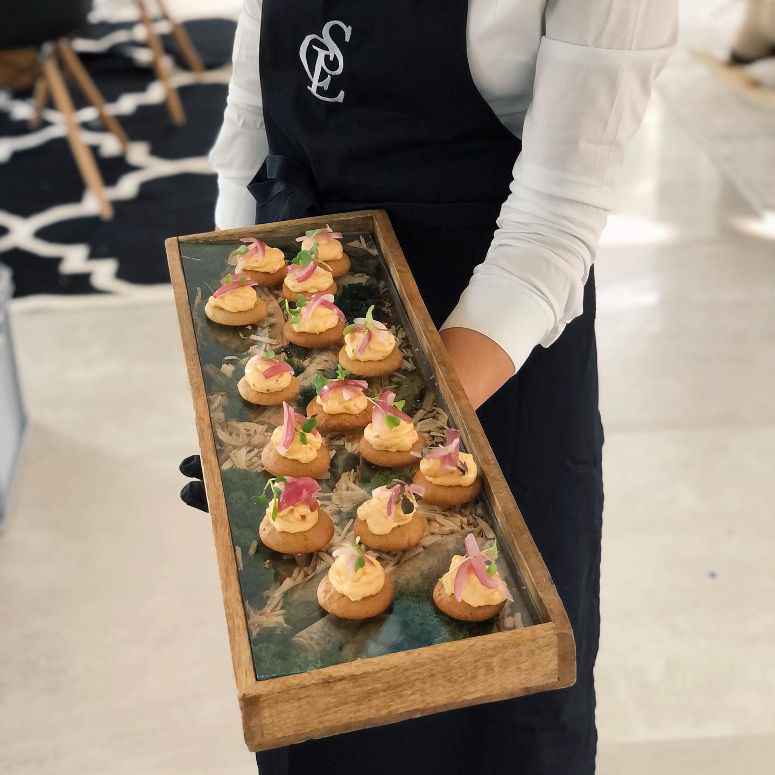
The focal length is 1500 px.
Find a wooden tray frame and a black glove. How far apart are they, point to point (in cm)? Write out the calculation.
Wooden tray frame: at (390, 671), depth ~ 105.7 cm
Black glove: at (195, 486), depth ~ 144.1 cm
Gap across the image ~ 21.5 cm
Depth gap = 144.1 - 105.7 = 38.4 cm
Straight-line distance = sqrt(gap across the image**2 + depth gap**2) = sqrt(21.5**2 + 38.4**2) = 44.0 cm
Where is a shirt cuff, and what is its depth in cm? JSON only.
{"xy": [503, 316], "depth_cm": 133.5}
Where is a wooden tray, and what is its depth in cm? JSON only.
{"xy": [248, 566], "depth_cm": 115.4}
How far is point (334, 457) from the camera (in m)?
1.29
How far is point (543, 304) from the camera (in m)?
1.35
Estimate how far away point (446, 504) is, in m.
1.20
